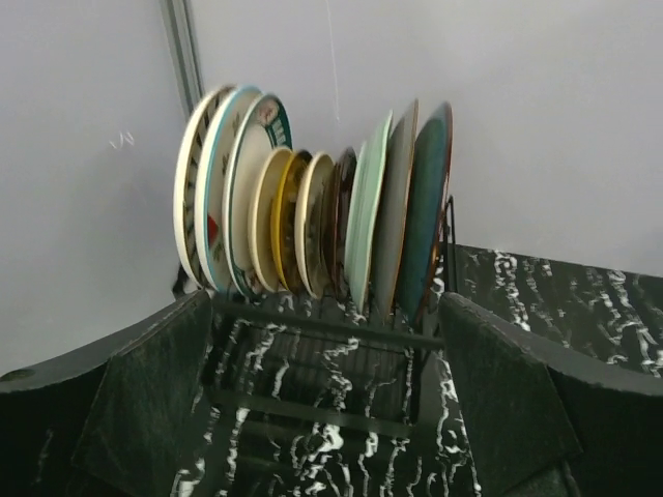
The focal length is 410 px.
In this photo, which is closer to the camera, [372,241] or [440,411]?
[372,241]

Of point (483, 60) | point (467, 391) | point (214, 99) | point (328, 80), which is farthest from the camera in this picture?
point (328, 80)

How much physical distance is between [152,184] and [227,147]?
319 millimetres

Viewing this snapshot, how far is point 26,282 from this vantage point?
393mm

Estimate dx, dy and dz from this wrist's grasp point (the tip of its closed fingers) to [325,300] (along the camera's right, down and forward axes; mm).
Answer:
(-10, 64, 542)

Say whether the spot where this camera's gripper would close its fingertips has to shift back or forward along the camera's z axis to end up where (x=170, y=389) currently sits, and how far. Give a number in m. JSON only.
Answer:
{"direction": "back", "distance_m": 0.040}

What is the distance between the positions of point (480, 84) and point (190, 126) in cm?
43.4

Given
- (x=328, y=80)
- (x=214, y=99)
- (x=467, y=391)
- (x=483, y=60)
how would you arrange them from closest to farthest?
(x=467, y=391), (x=214, y=99), (x=483, y=60), (x=328, y=80)

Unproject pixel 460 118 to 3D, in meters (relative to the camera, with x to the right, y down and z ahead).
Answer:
(0.195, -0.204, 0.614)

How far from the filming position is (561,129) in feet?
1.969

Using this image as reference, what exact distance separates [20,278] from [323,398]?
39.0cm

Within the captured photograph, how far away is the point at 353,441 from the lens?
534mm

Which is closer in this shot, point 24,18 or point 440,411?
point 24,18

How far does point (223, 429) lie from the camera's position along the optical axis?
1.755 ft

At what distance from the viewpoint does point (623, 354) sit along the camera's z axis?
25.53 inches

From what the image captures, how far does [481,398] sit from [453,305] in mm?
33

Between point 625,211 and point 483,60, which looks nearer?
point 483,60

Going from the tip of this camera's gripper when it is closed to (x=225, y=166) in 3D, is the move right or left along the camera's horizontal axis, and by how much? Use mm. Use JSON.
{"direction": "left", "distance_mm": 84}

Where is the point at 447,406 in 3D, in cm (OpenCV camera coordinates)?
(16.3, 22.0, 57.4)

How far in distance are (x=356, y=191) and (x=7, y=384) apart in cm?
28.2

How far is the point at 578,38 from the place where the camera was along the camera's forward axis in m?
0.512

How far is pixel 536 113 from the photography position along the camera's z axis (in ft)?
1.931

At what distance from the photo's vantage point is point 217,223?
0.333 meters

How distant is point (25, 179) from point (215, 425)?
0.367 m

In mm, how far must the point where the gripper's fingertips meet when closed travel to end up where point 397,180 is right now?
175

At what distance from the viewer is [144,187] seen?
56.7cm

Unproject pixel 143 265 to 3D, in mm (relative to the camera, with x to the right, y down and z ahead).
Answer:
(-280, 20, 594)
